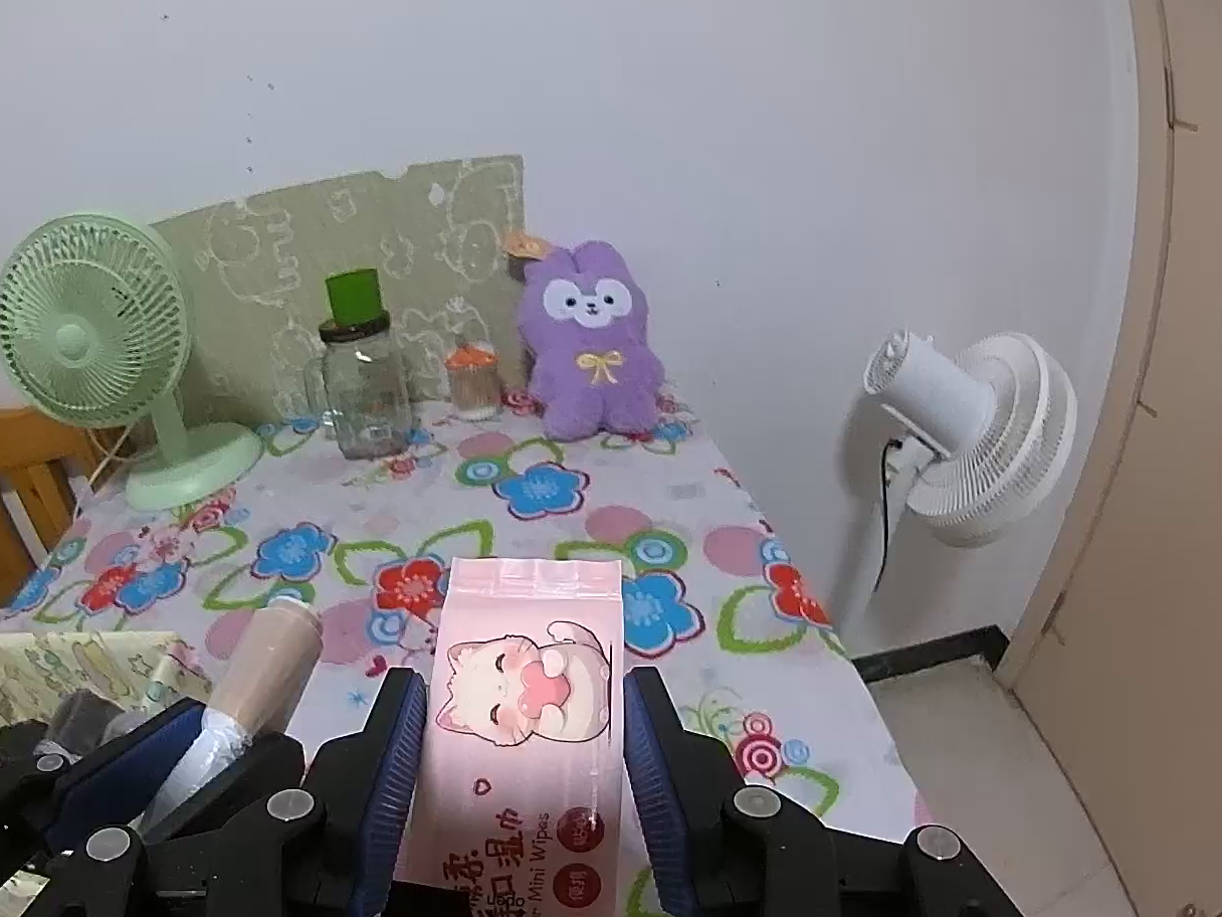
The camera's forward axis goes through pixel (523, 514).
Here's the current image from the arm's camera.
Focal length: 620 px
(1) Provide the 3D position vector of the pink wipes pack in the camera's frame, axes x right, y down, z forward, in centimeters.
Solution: -0.1, 5.0, 10.8
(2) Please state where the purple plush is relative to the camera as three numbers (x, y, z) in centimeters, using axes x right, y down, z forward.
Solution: 6.4, -22.1, 59.5
